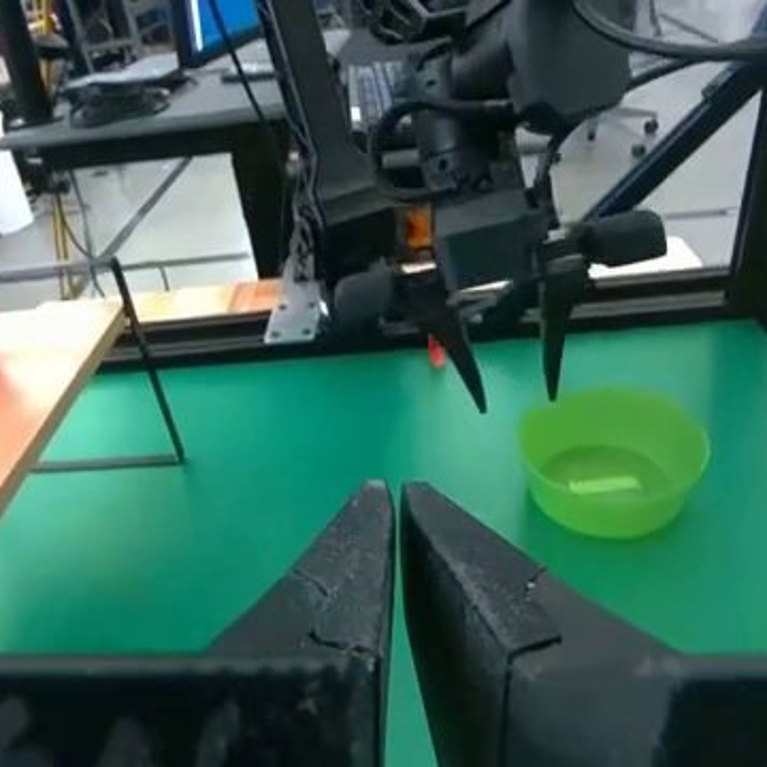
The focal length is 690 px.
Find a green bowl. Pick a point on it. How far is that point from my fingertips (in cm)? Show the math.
Where the fingertips would meet: pixel (396, 511), depth ≈ 11.0 cm
Green bowl: pixel (612, 439), depth ≈ 50.1 cm
Forward = object depth − fingertip depth = 50.1 − 11.0 = 39.1 cm
Right of the fingertips ≈ 19.4 cm
Down from the fingertips ≈ 1.7 cm
Total distance = √(forward² + right² + down²) = √(39.1² + 19.4² + 1.7²) = 43.7 cm
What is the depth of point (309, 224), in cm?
59.6
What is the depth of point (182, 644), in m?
0.425
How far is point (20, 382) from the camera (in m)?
0.414
